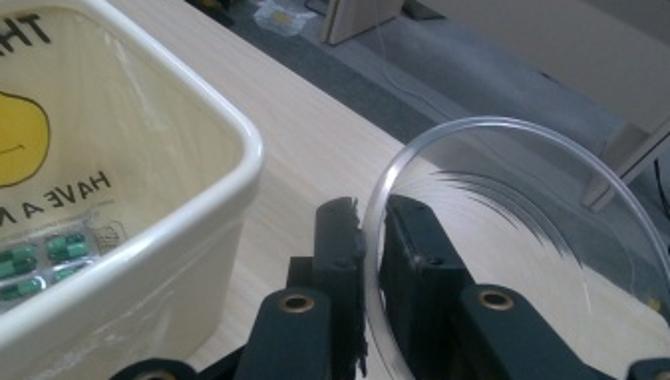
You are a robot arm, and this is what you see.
<question>What's the range from the camera to the point at (281, 110) (millimeters)?</question>
<answer>428</answer>
<question>What's the range from the camera to the point at (301, 172) (millimeters)?</question>
<answer>378</answer>
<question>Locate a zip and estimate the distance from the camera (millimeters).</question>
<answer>not visible</answer>
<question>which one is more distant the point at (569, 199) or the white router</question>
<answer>not visible</answer>
<question>Where in the image can you see the green capsule blister pack?</question>
<answer>(40, 257)</answer>
